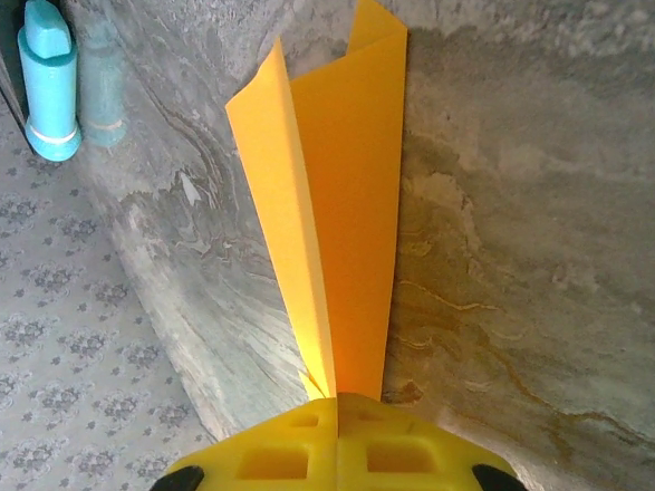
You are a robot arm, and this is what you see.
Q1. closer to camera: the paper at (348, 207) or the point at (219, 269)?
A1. The nearer one is the paper at (348, 207).

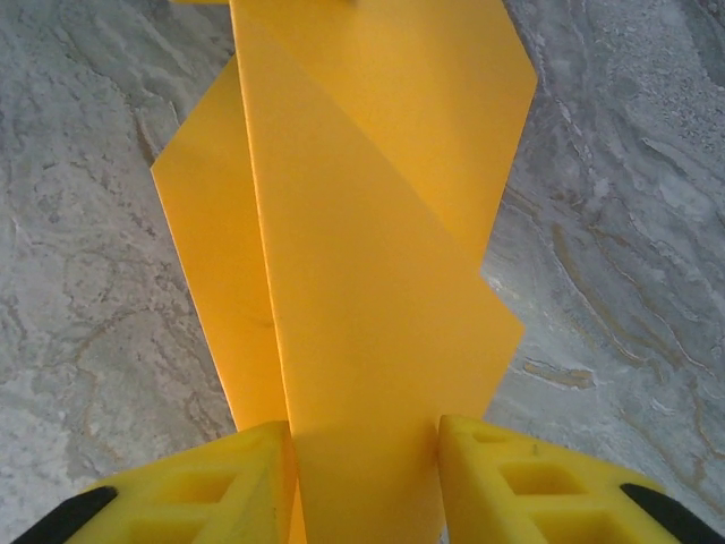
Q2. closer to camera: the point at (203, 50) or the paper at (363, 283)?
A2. The nearer one is the paper at (363, 283).

